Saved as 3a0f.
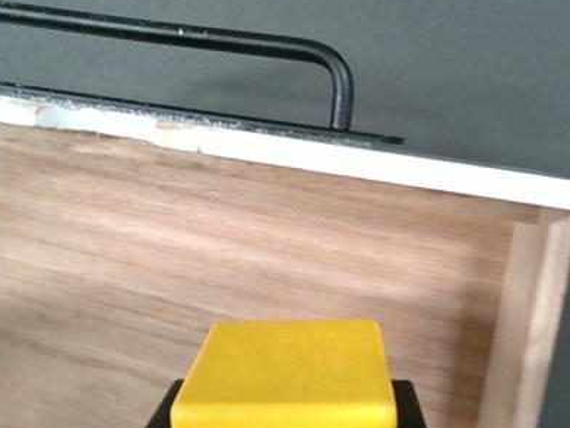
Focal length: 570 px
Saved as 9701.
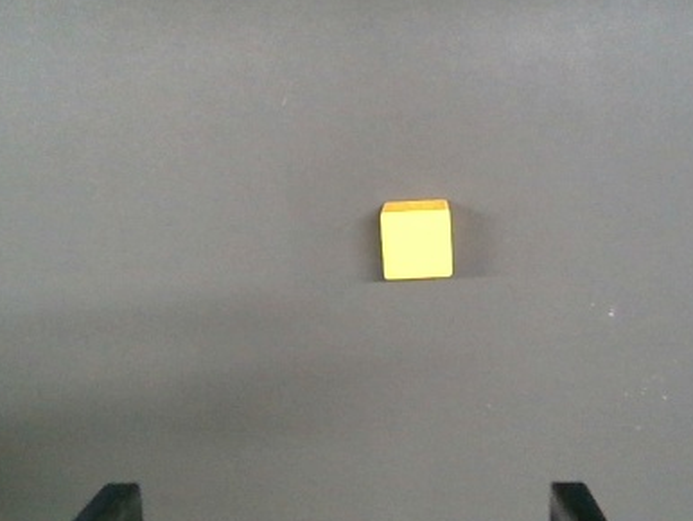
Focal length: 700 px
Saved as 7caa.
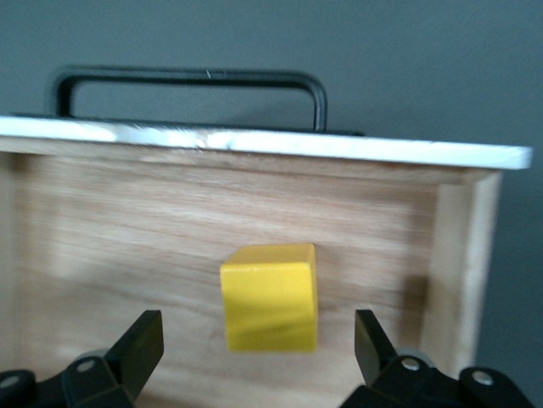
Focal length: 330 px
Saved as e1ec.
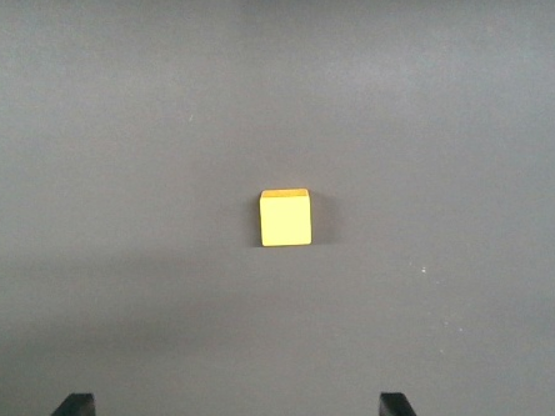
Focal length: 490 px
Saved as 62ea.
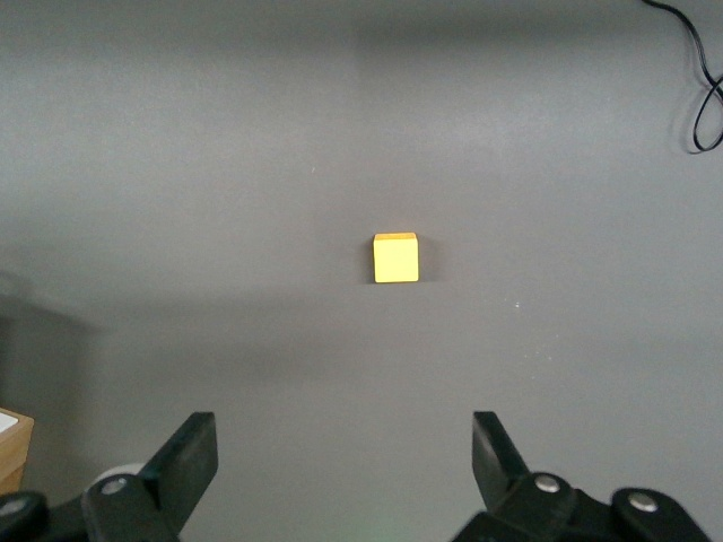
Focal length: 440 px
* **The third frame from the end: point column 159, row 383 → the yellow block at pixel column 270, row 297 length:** 150 millimeters.
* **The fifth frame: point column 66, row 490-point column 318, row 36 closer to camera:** Point column 318, row 36.
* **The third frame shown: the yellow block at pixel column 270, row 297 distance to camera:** 164 millimeters.
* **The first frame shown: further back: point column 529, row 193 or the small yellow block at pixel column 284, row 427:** Point column 529, row 193.
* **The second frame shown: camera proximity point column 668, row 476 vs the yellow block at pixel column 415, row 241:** The yellow block at pixel column 415, row 241.
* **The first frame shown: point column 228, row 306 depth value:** 255 millimeters.
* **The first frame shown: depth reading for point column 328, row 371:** 133 millimeters.
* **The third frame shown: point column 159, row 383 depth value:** 248 millimeters.
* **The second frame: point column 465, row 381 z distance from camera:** 576 millimeters.
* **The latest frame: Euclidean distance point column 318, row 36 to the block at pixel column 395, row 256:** 271 millimeters.
